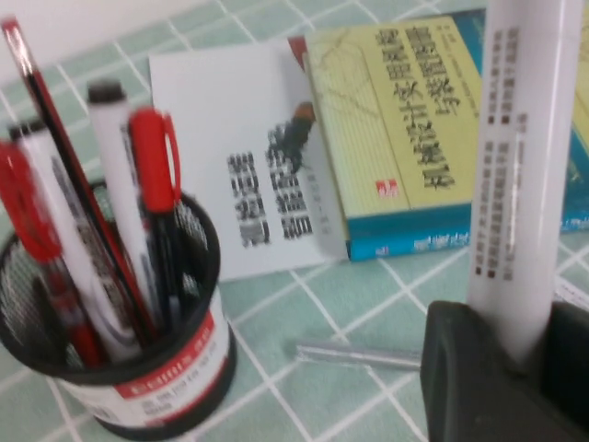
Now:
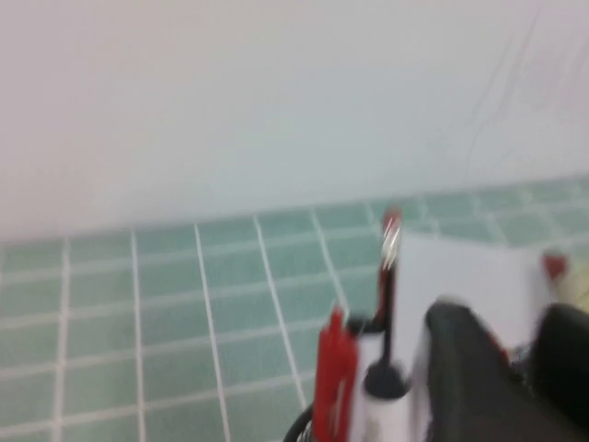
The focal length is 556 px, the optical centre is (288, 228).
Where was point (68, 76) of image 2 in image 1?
out of view
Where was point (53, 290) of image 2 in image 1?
out of view
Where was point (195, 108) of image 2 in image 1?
out of view
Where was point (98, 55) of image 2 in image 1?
out of view
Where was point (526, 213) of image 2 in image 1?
out of view
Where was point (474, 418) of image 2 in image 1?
on the gripper
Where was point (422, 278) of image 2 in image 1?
[204, 81]
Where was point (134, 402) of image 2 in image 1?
out of view
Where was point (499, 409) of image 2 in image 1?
on the gripper
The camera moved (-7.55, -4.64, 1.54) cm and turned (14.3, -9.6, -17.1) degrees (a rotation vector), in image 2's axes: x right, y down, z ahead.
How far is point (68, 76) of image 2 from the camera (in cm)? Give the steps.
Match in image 1: out of view, so can't triangulate
Estimated depth ≈ 35.9 cm
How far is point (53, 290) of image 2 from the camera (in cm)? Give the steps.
Match in image 1: out of view, so can't triangulate
Estimated depth ≈ 41.5 cm
